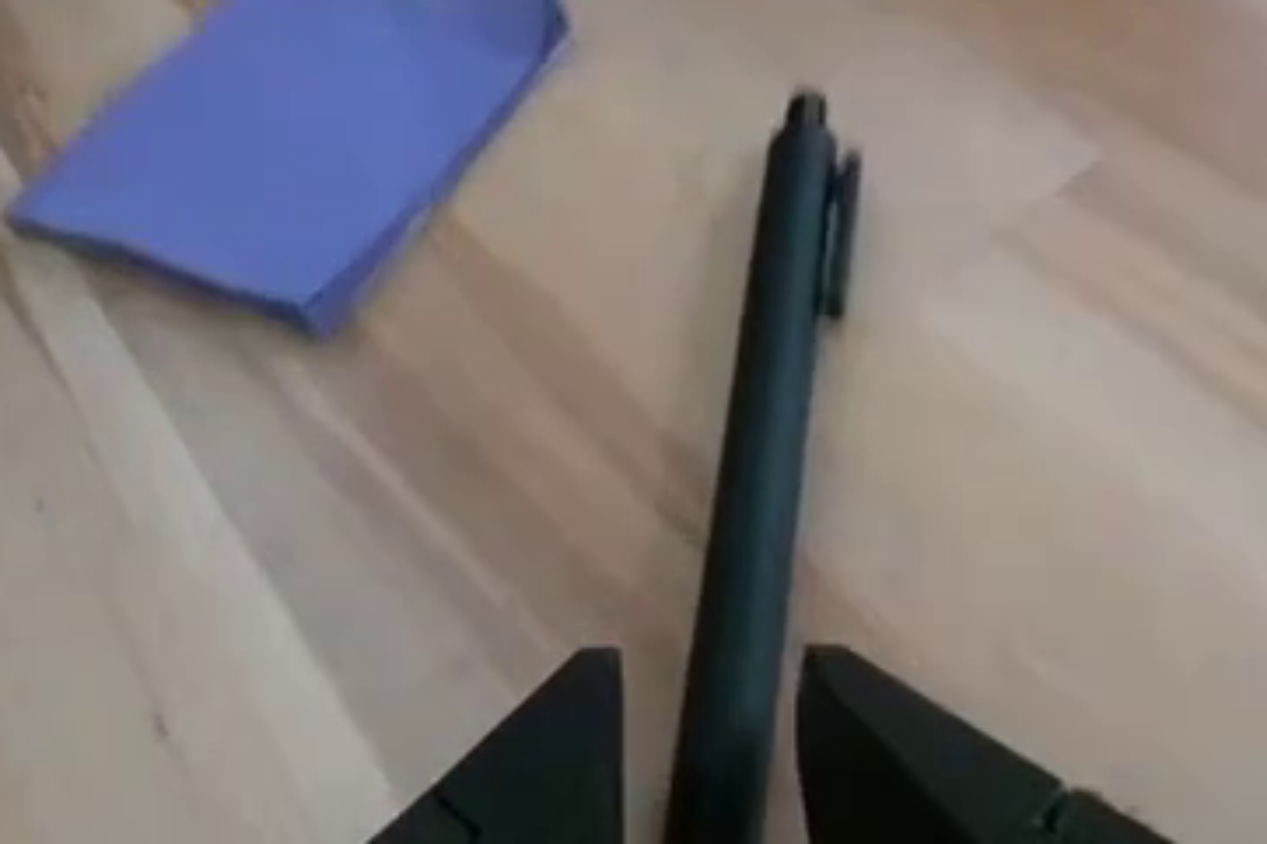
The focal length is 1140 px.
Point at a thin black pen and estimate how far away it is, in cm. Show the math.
Pixel: (740, 551)
Edges: (696, 605), (790, 618)
Apparent size = √((790 − 696)² + (618 − 605)²) = 95 px
True size ≈ 1.0 cm
Distance from the camera = focal length × true size / apparent size = 1140 × 1.0 / 95 = 12.0 cm
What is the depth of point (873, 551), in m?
0.134
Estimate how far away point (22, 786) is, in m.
0.139
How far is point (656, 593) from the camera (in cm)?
13.6
